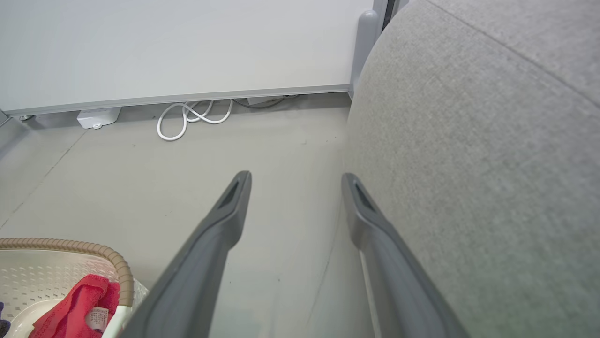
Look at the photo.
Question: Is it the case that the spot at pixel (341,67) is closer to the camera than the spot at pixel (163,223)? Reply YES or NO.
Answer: NO.

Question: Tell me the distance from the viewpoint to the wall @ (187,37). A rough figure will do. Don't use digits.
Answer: Forty-eight centimetres.

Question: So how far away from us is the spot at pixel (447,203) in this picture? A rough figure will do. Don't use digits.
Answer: Eleven centimetres.

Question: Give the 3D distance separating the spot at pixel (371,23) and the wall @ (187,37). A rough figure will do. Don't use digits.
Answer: Thirty-nine centimetres.

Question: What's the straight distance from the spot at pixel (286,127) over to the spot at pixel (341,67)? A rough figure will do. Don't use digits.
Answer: Twenty centimetres.

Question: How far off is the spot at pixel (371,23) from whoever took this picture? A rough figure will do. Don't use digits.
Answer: Forty-eight centimetres.

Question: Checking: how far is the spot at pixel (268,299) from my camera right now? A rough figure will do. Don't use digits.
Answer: Thirty-four centimetres.

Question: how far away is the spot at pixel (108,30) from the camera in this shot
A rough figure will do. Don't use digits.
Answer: Forty-five centimetres.

